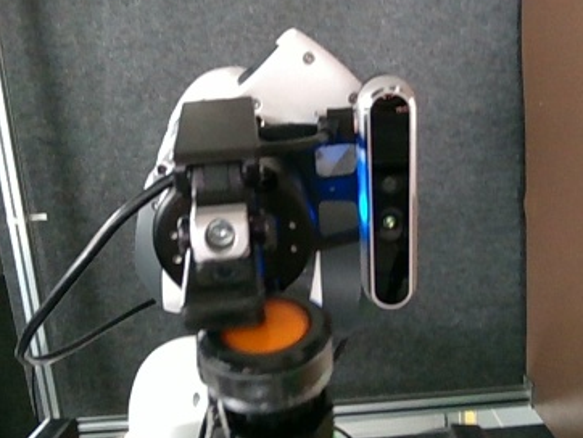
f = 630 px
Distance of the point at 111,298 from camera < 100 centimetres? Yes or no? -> No
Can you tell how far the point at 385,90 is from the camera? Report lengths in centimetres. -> 27.4 centimetres
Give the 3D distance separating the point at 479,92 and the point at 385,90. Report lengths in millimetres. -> 1235 millimetres
